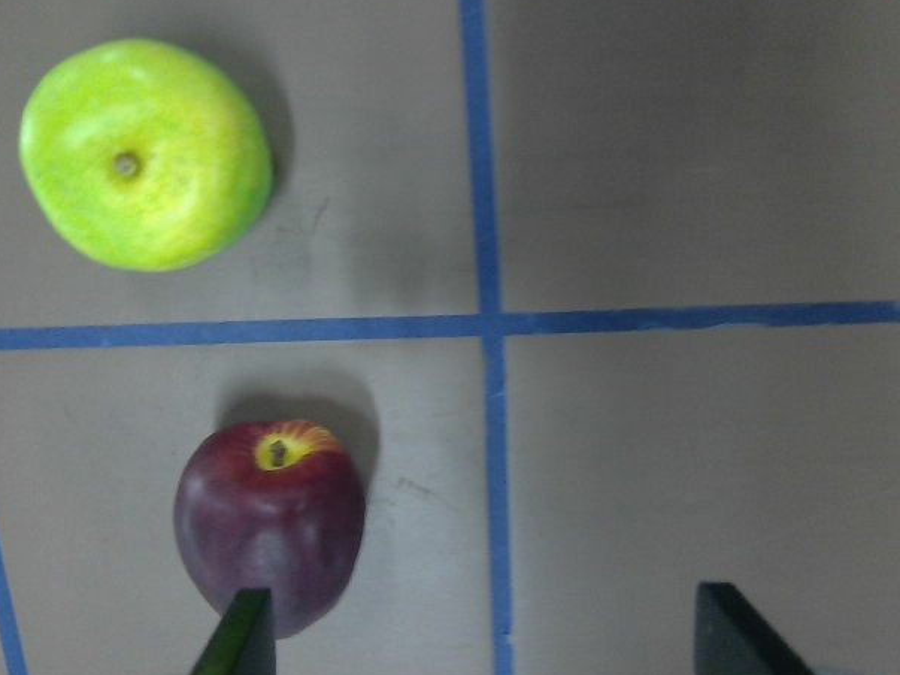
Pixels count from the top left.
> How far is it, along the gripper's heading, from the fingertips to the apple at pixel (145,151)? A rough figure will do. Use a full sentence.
Along where the gripper points, the separation between its tips and the apple at pixel (145,151) is 7 cm.
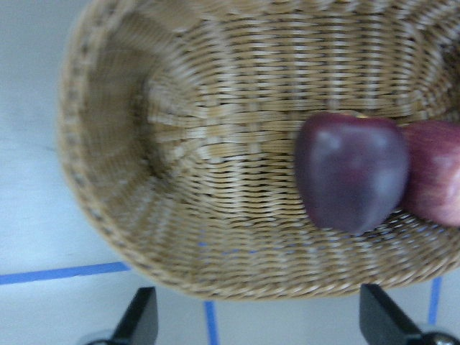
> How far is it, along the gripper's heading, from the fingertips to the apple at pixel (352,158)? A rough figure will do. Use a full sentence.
Along where the gripper points, the separation between its tips and the apple at pixel (352,158) is 7 cm.
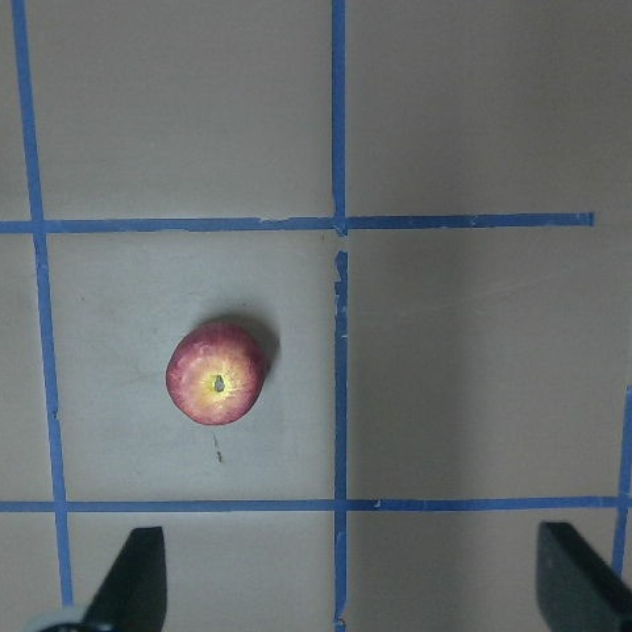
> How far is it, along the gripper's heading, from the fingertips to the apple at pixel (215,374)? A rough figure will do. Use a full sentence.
Along where the gripper points, the separation between its tips and the apple at pixel (215,374) is 28 cm.
